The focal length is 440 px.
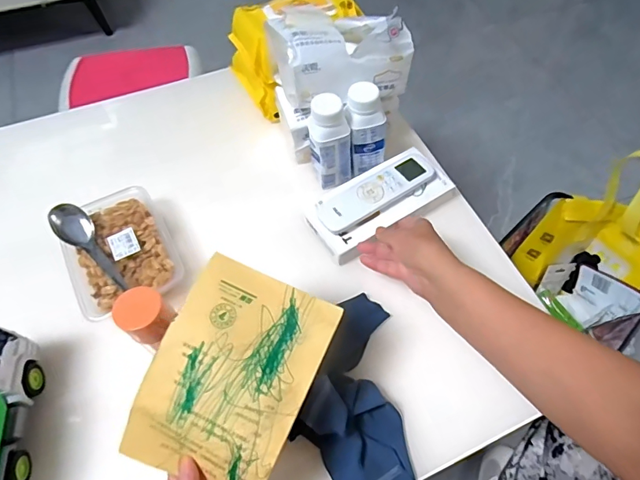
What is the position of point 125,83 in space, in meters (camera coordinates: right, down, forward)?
(-0.409, -0.332, 0.967)

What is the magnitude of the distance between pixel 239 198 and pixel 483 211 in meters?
0.725

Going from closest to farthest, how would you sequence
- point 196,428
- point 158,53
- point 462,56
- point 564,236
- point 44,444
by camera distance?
1. point 196,428
2. point 44,444
3. point 564,236
4. point 158,53
5. point 462,56

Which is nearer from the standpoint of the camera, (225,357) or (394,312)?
(225,357)

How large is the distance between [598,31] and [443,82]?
2.780ft

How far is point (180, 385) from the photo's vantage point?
1.206ft

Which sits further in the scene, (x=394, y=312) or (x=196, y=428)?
(x=394, y=312)

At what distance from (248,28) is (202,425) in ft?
1.661

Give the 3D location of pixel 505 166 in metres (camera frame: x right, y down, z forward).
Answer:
(0.526, -0.208, 1.194)

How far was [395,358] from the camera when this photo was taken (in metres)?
0.489

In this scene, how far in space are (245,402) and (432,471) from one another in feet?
0.687

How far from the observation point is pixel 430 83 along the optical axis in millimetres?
1312

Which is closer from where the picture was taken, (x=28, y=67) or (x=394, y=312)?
(x=394, y=312)

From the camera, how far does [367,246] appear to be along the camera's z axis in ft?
1.716

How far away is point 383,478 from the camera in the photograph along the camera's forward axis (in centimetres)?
41.7

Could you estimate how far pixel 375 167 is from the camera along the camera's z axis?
0.599 meters

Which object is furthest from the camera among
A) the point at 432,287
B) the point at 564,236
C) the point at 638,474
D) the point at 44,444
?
the point at 564,236

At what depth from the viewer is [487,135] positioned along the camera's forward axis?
1224 mm

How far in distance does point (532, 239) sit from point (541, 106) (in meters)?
0.740

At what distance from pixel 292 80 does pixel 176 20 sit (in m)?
1.588

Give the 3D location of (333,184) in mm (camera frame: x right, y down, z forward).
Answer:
(20, -78, 619)

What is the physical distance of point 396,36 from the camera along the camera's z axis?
545 millimetres

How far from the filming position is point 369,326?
50.8cm
